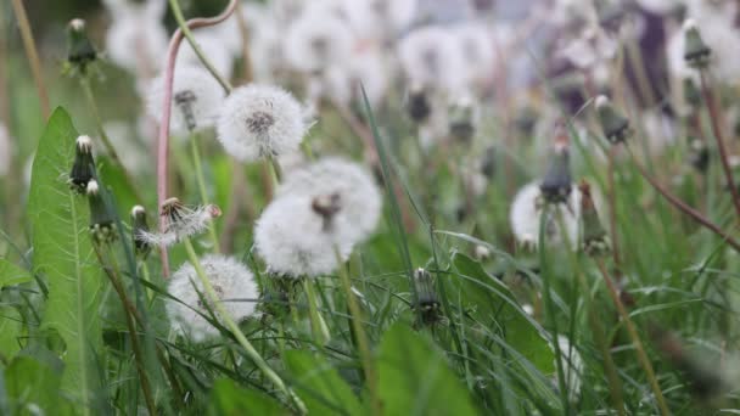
**Let me check the distance from the closed dandelion bud seen at (558, 173) to the white puffball dandelion seen at (341, 185). Use a full sentence.**
The closed dandelion bud seen at (558, 173) and the white puffball dandelion seen at (341, 185) sit about 14.2 cm from each other.

**What's the grasp width for the closed dandelion bud seen at (558, 173)? Use a full sentence.**
For the closed dandelion bud seen at (558, 173), the width is 1.2 cm.

**Give me a length estimate for the closed dandelion bud seen at (558, 173). Use a full sentence.**
Taking its longest dimension, the closed dandelion bud seen at (558, 173) measures about 3.7 cm.

**Quick question, how long is the white puffball dandelion seen at (341, 185)? Use a full sentence.**
End to end, the white puffball dandelion seen at (341, 185) spans about 4.1 cm.

**Which is at a greater distance from the camera, the closed dandelion bud seen at (558, 173) or the white puffball dandelion seen at (341, 185)? Use a full sentence.**
For the closed dandelion bud seen at (558, 173) versus the white puffball dandelion seen at (341, 185), the deeper object is the closed dandelion bud.

